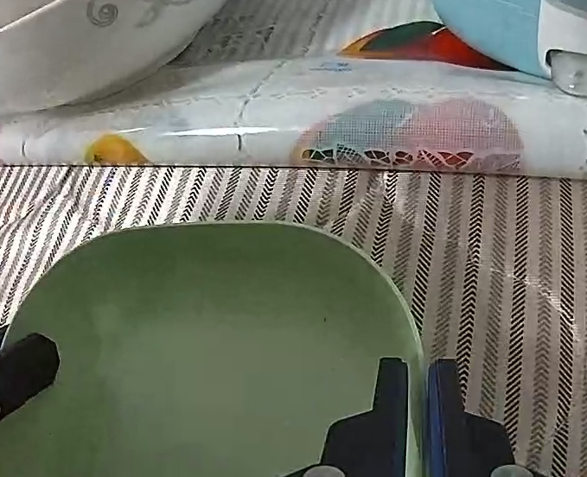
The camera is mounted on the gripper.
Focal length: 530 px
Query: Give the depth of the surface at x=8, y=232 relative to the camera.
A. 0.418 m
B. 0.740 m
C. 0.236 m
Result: C
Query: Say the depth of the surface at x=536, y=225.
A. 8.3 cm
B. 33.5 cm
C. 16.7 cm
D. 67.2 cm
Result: C
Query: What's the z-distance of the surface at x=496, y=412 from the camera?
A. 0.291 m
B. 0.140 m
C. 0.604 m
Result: B
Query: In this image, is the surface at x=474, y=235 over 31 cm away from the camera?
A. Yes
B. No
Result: B
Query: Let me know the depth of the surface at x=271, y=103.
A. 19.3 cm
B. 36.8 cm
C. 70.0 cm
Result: A
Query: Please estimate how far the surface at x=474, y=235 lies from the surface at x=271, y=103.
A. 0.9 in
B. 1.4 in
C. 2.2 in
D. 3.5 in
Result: D
